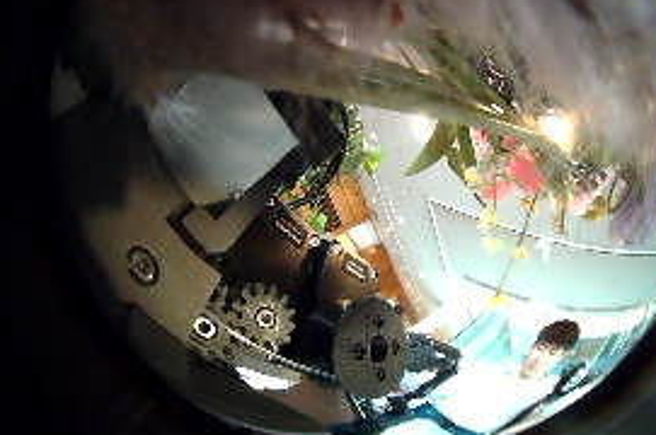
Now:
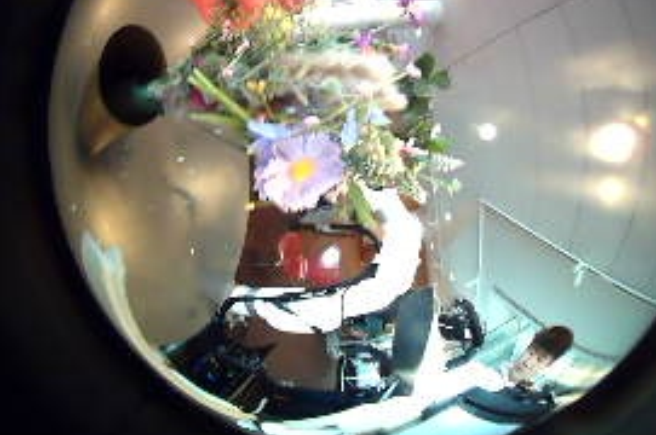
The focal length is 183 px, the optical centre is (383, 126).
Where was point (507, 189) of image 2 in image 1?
[451, 184]
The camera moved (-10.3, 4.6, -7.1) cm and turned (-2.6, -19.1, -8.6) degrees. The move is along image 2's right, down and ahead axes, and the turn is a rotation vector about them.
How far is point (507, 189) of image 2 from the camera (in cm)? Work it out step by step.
Match in image 1: (451, 184)
Lens distortion: too large to triangulate
Depth by eye ≈ 203.1 cm
